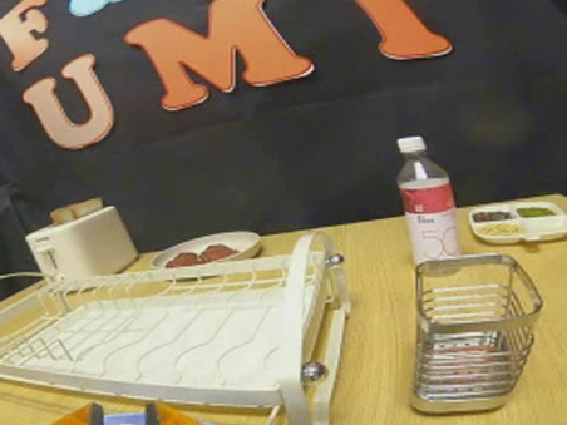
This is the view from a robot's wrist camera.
Camera distance of the white toaster at pixel (79, 241)? -> 649 mm
How far does the camera sit from the surface at (227, 237)? -> 773 mm
Compared with the surface at (65, 119), is the bottle at pixel (428, 201) farther from the camera? Write 1 for yes and 0 for no. -> 0
Tell me the distance from the viewpoint to the surface at (376, 80). -> 703 mm
What is the depth value of the surface at (82, 302)? -> 600 mm
Tell me how far into the scene the surface at (284, 201) sits, measured from the camera. -> 805 mm
please estimate depth for the surface at (376, 8) -> 660 mm
